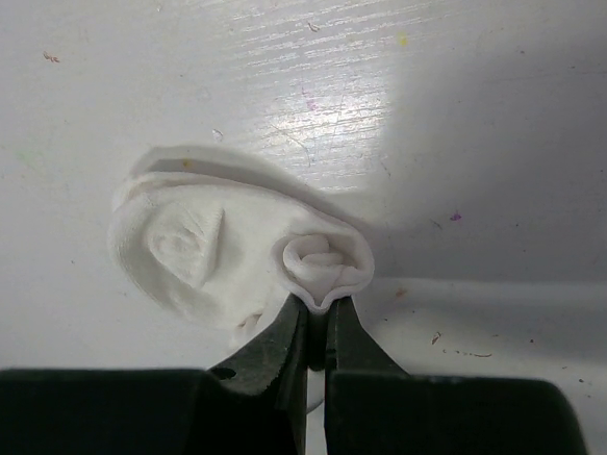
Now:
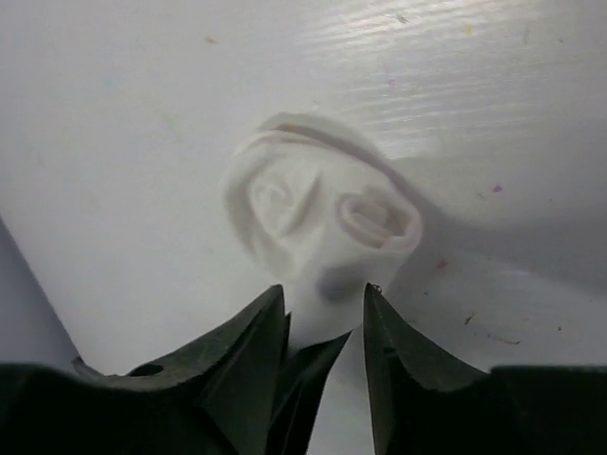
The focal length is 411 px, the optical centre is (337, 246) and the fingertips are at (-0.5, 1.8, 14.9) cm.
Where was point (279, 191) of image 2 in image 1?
[183, 237]
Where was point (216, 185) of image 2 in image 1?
[104, 241]
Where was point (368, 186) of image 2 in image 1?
[302, 224]
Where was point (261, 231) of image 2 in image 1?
[176, 282]
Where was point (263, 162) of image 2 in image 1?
[153, 212]
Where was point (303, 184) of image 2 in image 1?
[209, 226]
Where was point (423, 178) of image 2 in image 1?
[367, 210]
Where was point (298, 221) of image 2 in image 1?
[214, 264]
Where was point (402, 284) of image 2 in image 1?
[361, 314]
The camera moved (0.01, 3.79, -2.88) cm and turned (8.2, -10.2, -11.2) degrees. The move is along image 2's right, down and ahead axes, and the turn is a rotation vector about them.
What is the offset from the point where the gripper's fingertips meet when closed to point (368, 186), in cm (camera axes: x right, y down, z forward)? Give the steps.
Same point in image 1: (302, 224)
Lens distortion: small
Without the rotation = (302, 224) rotated by (-8.2, 10.2, 11.2) degrees = (374, 283)
Disparity in y = 283 - 186 = 97 px
Pixels from centre = 283 - 246 = 37 px
Depth = (focal length * move down - pixels from centre * move ahead) / disparity = (411 * 3.79 - 37 * (-2.88)) / 97 = (1557.69 - (-106.56)) / 97 = 1664.25 / 97 = 17.2 cm
Right of the camera = (x - centre x) * depth / focal length = (368 - 337) * 17.2 / 411 = 1.3 cm
Down from the camera = (y - centre y) * depth / focal length = (186 - 246) * 17.2 / 411 = -2.5 cm
Offset = (right, down, depth) - fingertips = (1.3, -2.5, 17.2) - (-0.5, 1.8, 14.9) = (1.8, -4.3, 2.3) cm
Between the fingers? no
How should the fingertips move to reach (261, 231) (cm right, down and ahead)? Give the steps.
Same point in image 1: (176, 282)
Lens distortion: small
Without the rotation = (176, 282) rotated by (-8.2, 10.2, 11.2) degrees = (244, 314)
Disparity in y = 314 - 231 = 83 px
Pixels from centre = 314 - 246 = 68 px
Depth = (focal length * move down - pixels from centre * move ahead) / disparity = (411 * 3.79 - 68 * (-2.88)) / 83 = (1557.69 - (-195.84)) / 83 = 1753.53 / 83 = 21.1 cm
Right of the camera = (x - centre x) * depth / focal length = (261 - 337) * 21.1 / 411 = -3.9 cm
Down from the camera = (y - centre y) * depth / focal length = (231 - 246) * 21.1 / 411 = -0.8 cm
Offset = (right, down, depth) - fingertips = (-3.9, -0.8, 21.1) - (-0.5, 1.8, 14.9) = (-3.4, -2.6, 6.2) cm
Between the fingers? no
